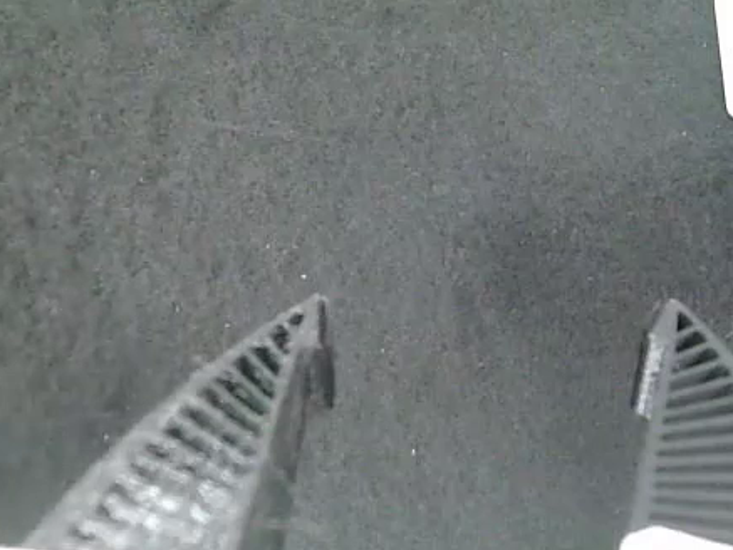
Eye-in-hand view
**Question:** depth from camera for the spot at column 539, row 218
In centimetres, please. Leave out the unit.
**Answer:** 18.0

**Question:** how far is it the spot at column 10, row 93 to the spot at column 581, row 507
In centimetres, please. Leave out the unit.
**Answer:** 17.9

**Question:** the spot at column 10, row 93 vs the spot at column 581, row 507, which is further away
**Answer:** spot at column 10, row 93

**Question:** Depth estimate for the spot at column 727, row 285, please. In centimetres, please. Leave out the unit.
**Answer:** 17.0

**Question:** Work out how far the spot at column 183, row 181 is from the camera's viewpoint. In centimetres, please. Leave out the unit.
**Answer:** 19.6

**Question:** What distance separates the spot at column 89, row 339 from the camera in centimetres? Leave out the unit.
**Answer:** 19.2

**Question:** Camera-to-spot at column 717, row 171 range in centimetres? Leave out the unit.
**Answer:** 17.5

